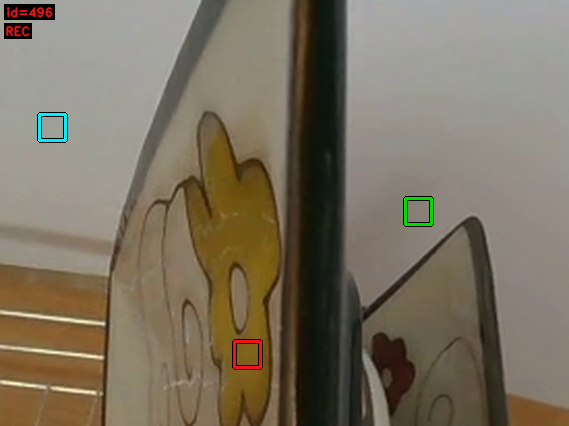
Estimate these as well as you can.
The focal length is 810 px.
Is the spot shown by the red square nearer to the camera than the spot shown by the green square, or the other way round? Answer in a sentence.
The nearer one is the spot shown by the red square.
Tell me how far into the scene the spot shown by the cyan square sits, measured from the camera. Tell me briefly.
Depth: 458 millimeters.
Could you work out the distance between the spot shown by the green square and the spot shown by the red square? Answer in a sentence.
I get 342 millimeters.
